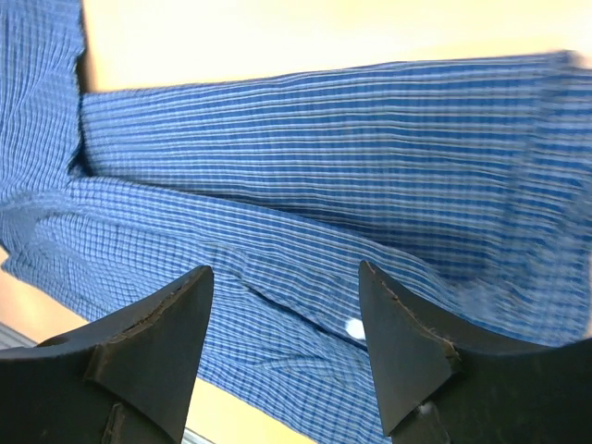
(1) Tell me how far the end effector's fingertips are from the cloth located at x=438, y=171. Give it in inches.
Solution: 3.9
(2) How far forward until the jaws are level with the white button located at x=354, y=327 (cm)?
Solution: 2.0
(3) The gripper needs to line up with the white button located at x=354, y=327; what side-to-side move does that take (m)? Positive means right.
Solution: +0.042
